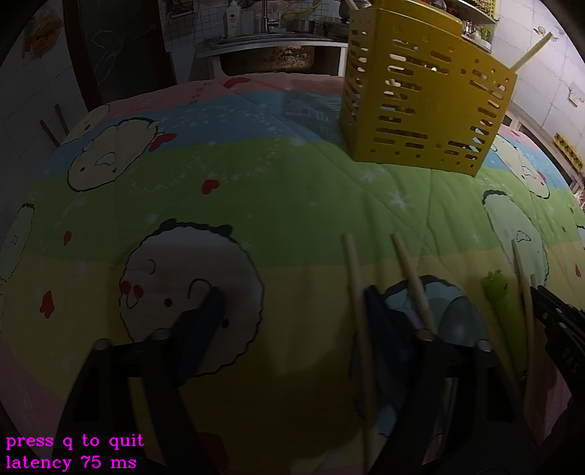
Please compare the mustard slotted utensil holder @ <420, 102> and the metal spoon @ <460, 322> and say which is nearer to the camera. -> the metal spoon
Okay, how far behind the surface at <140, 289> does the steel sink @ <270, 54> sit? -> about 62.3 cm
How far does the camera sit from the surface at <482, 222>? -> about 14.1 cm
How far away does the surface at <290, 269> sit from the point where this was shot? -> about 12.3 cm
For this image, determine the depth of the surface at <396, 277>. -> about 12.0 cm
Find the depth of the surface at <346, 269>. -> about 12.3 cm
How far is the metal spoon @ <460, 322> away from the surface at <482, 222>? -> about 9.6 cm
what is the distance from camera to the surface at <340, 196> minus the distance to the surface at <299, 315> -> about 4.4 cm
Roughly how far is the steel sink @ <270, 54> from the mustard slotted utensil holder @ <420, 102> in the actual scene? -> about 90.8 cm
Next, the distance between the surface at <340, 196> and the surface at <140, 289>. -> about 14.5 cm
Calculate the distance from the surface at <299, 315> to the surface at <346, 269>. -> about 3.7 cm
